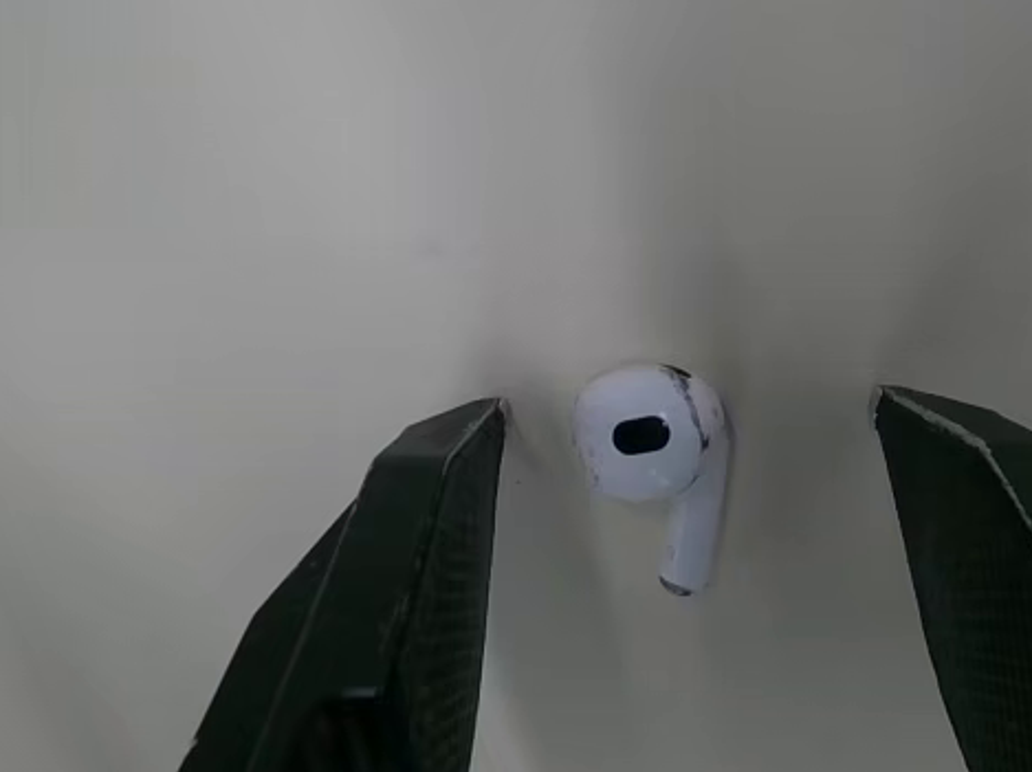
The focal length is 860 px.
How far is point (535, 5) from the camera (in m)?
0.095
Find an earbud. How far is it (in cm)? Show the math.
Position in the image: (648, 423)
Edges: (590, 480), (725, 480)
Size in the image = 725 − 590 = 135 px
True size ≈ 1.7 cm
Distance = focal length × true size / size in the image = 860 × 1.7 / 135 = 10.8 cm
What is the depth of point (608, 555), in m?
0.117
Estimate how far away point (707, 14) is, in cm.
9.5
